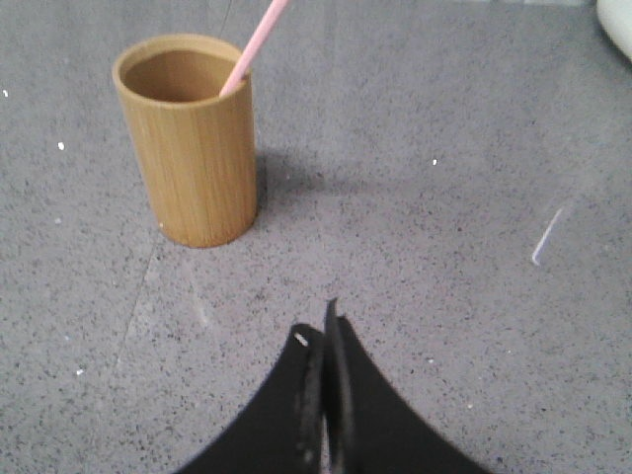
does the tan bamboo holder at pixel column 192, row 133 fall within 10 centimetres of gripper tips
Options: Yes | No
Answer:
No
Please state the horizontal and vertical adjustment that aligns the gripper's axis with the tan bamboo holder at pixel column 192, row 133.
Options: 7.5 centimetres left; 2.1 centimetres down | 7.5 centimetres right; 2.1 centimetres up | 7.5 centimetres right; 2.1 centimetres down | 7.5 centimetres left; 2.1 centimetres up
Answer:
7.5 centimetres left; 2.1 centimetres up
